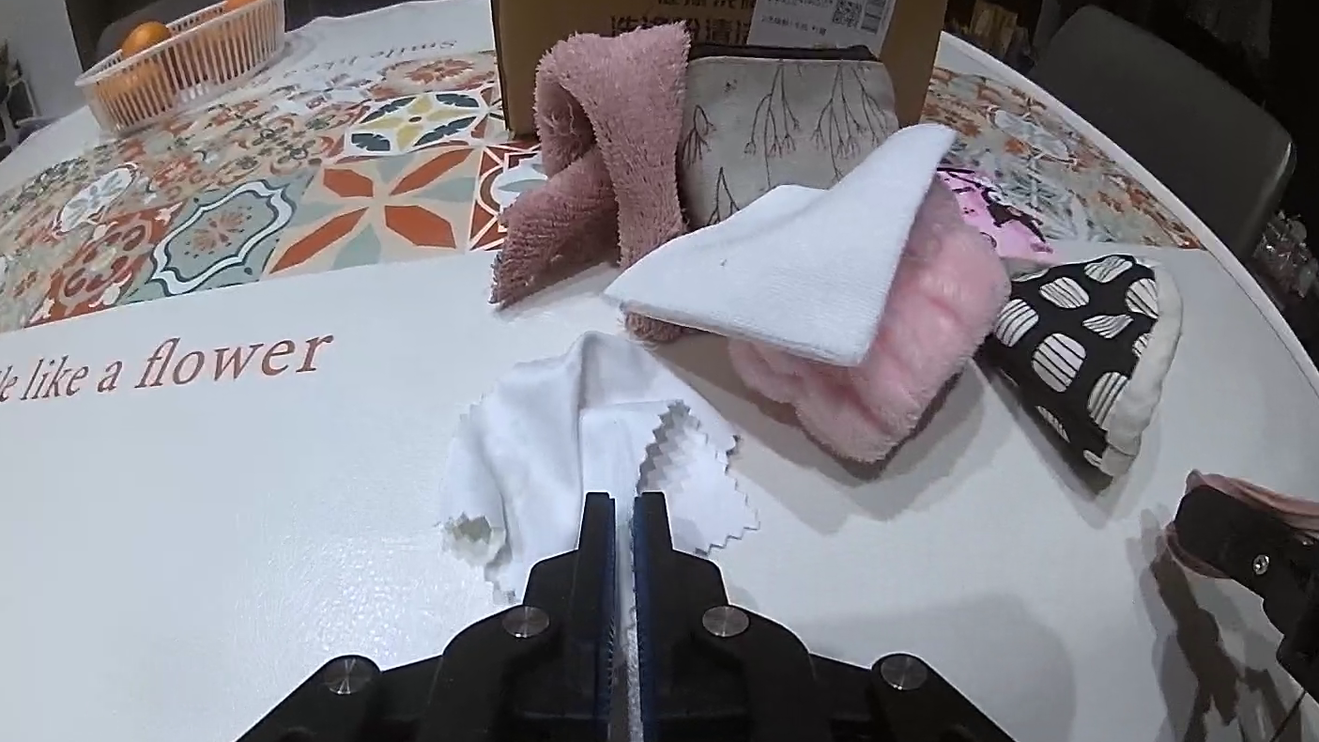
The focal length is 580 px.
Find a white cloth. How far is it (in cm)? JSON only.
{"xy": [594, 418], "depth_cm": 14.6}
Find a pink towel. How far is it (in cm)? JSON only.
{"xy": [949, 290], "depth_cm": 12.6}
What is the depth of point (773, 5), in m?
0.228
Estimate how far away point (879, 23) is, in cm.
23.5
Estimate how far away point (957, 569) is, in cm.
12.5
